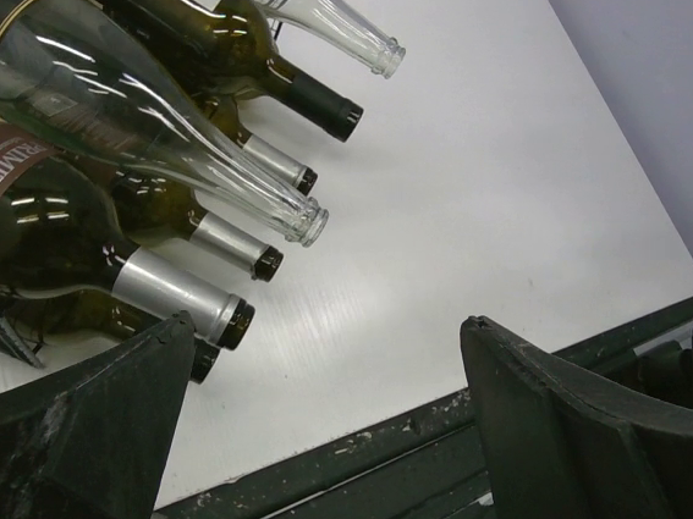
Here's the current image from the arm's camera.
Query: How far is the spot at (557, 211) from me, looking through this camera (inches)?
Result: About 26.3 in.
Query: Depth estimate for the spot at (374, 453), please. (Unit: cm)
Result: About 42.1 cm.
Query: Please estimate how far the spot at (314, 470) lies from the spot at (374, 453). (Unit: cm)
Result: About 5.8 cm.
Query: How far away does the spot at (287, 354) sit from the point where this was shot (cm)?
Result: About 42.1 cm.
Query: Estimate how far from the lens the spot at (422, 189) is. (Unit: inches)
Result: About 22.5 in.
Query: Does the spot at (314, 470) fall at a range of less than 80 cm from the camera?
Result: Yes.
